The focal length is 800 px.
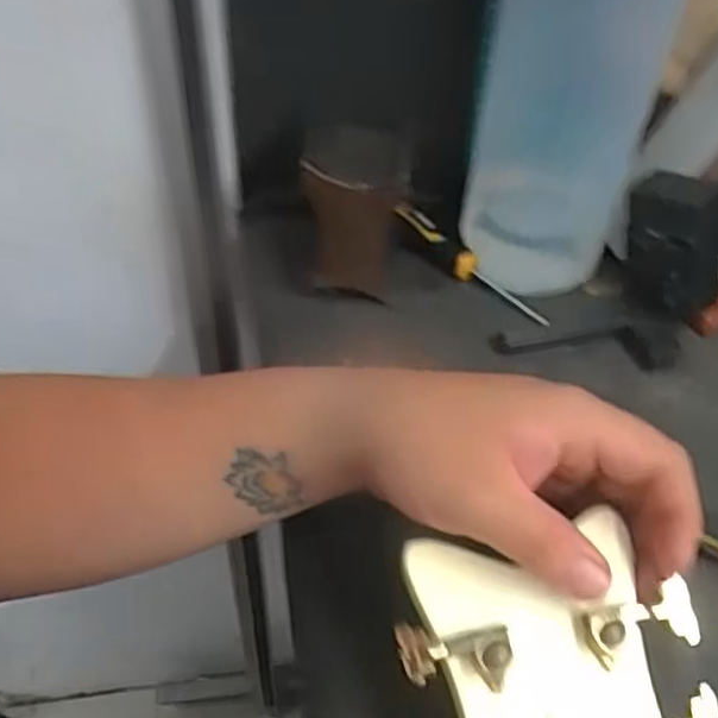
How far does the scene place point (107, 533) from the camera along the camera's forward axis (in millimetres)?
372

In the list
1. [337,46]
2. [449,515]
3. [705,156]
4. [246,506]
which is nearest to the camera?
[449,515]

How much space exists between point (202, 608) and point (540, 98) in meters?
0.800

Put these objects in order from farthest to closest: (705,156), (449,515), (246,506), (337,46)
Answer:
(337,46) → (705,156) → (246,506) → (449,515)

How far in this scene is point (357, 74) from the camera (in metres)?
0.591

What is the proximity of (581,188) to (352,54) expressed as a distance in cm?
18.0

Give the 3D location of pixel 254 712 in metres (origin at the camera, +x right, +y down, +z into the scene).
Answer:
(-0.142, 0.484, 1.046)

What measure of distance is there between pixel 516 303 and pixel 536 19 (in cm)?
15.8

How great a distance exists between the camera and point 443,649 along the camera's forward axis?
0.288 meters

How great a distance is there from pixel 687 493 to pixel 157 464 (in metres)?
0.226

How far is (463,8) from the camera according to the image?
0.540 meters

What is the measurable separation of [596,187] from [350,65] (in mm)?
191

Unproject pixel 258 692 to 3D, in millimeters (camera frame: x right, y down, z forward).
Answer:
(-136, 453, 1042)

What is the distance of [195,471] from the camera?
358 millimetres

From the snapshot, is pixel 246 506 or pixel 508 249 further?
pixel 508 249

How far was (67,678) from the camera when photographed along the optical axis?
1053mm

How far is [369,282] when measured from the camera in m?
0.512

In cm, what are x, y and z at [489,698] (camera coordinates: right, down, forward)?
(4.9, 12.9, 28.4)

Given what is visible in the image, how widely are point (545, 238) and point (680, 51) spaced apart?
137 millimetres

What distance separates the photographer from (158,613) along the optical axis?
1050 mm

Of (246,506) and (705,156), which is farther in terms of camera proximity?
(705,156)

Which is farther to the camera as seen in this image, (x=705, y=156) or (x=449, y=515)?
(x=705, y=156)

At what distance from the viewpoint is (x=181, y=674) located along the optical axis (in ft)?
3.450
